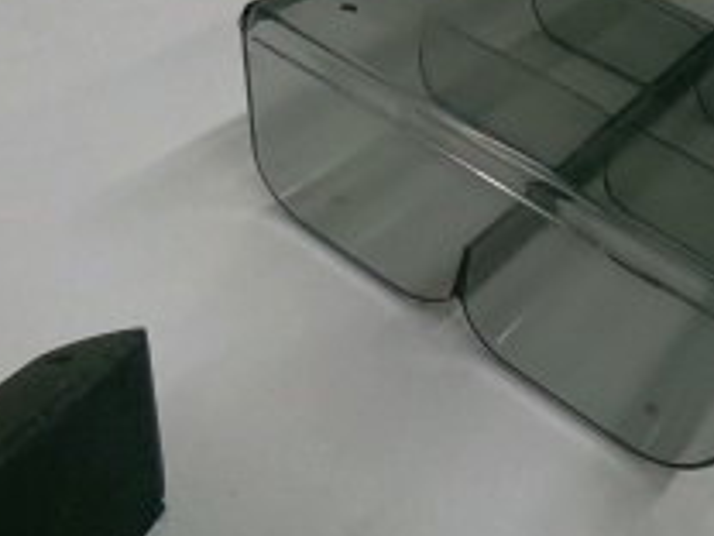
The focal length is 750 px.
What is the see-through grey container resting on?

It is resting on a plain white surface.

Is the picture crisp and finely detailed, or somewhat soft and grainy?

The picture is somewhat soft and grainy.

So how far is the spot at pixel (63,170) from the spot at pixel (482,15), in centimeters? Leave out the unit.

12.3

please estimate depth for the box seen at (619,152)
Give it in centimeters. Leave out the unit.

18.3

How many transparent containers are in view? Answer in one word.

One

